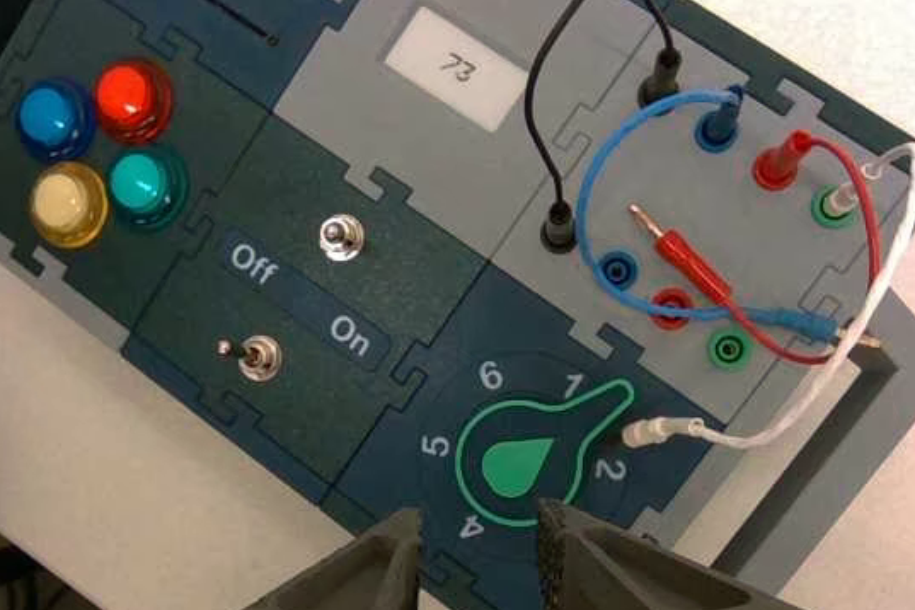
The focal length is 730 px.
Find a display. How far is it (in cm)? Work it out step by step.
Pixel: (462, 69)
Edges: (403, 34), (513, 106)
Span in pixels = √((513 - 403)² + (106 - 34)²) = 131 px
Physical span ≈ 4.8 cm
Distance from the camera = focal length · physical span / span in pixels = 730 · 4.8 / 131 = 26.7 cm
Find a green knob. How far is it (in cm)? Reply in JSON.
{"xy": [539, 454], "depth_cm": 23.7}
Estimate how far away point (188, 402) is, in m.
0.28
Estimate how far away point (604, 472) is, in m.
0.25
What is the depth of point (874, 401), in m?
0.24
